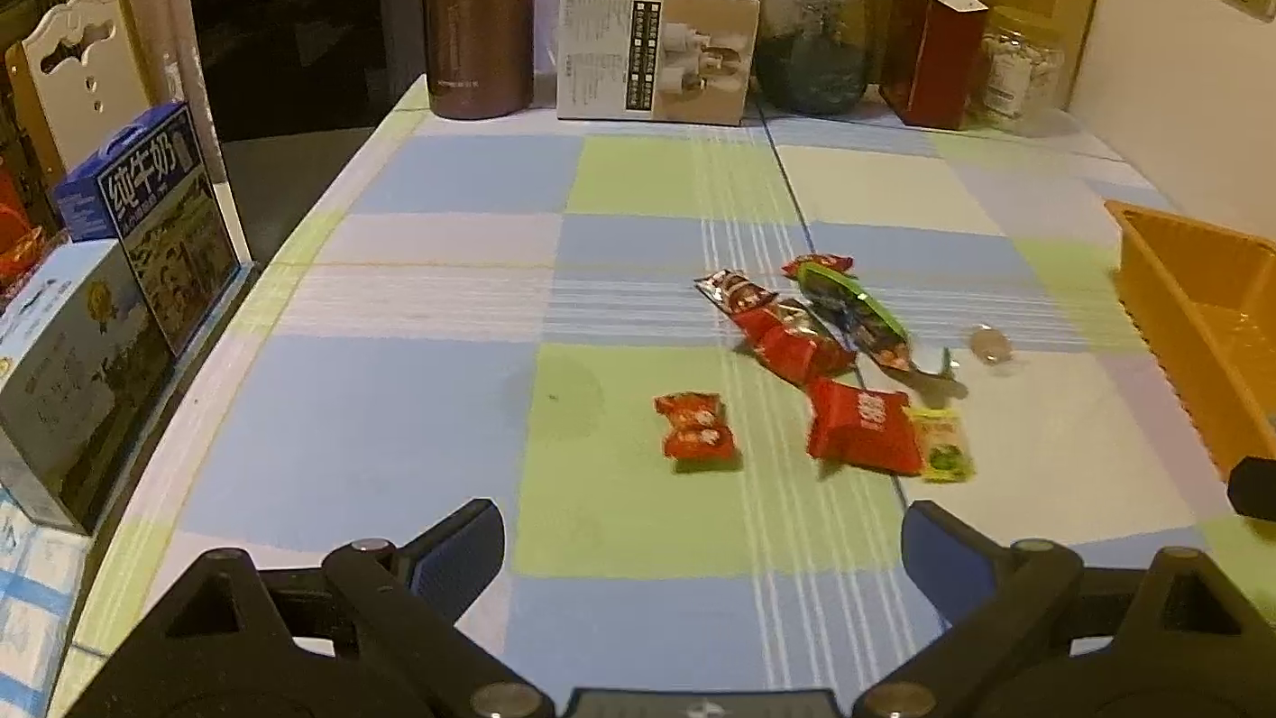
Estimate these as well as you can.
Straight-line distance, the brown canister near column 478, row 18 to the yellow-green packet near column 939, row 442? approx 20.8 inches
Straight-line distance, the white box near column 652, row 42 to the green wrapper near column 852, row 308? approx 13.6 inches
Straight-line distance, the small red packet near column 696, row 429 to the big red packet near column 861, row 427? approx 3.0 inches
Straight-line distance, the red carton near column 932, row 42 to the orange tray near column 1163, row 280? approx 14.6 inches
Which of the orange tray and the small red packet near column 696, row 429 is at the greater distance from the camera? My answer is the orange tray.
Checking: how far is the yellow-green packet near column 939, row 442 from my camera right now? Estimated at 12.3 inches.
